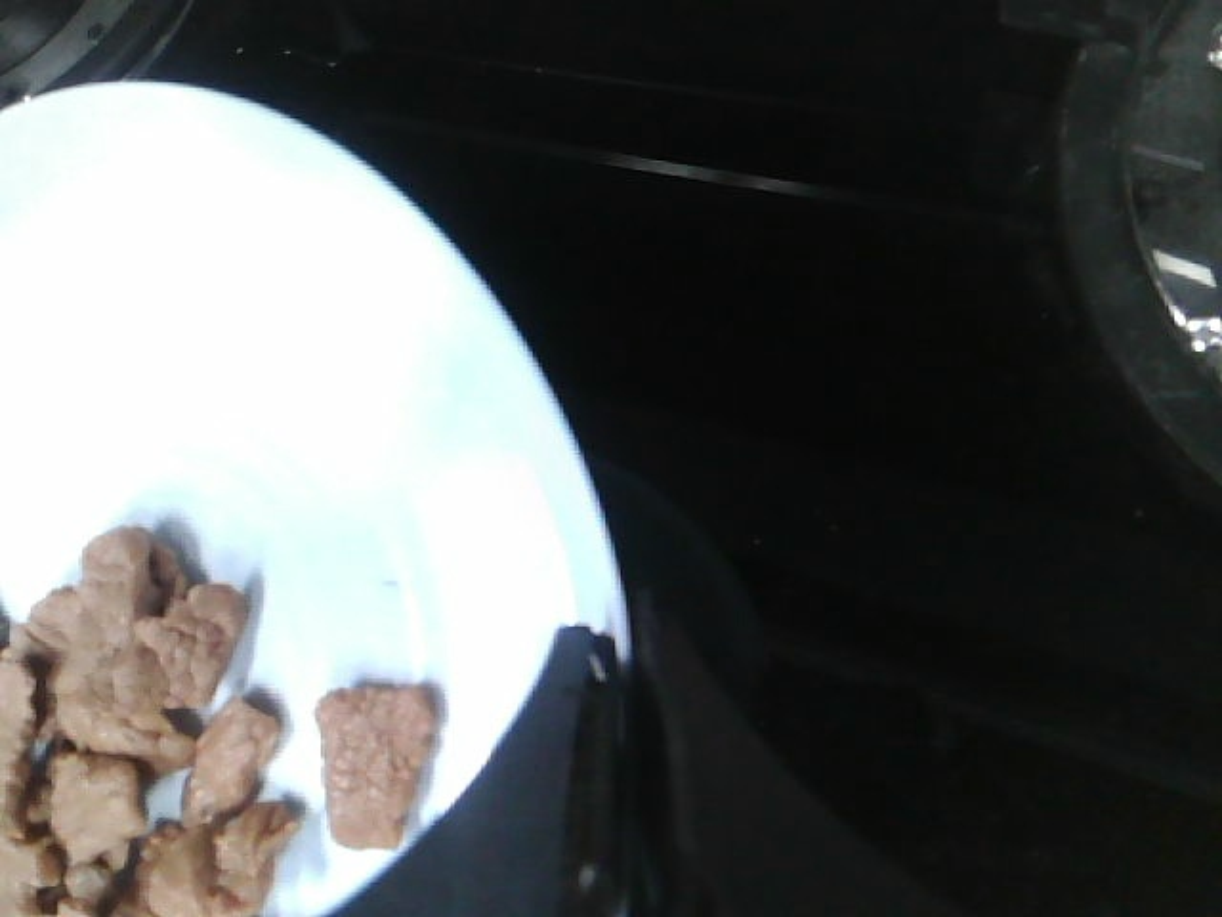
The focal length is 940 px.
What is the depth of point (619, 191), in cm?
23.3
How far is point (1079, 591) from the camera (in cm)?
18.4
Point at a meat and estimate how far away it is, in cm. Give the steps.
Position in the image: (379, 726)
Opposite edges: (376, 686), (376, 847)
Size in pixels = 847 - 686 = 161 px
Actual size ≈ 2.4 cm
Depth = focal length * actual size / size in pixels = 940 * 2.4 / 161 = 14.0 cm
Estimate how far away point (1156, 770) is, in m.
0.17
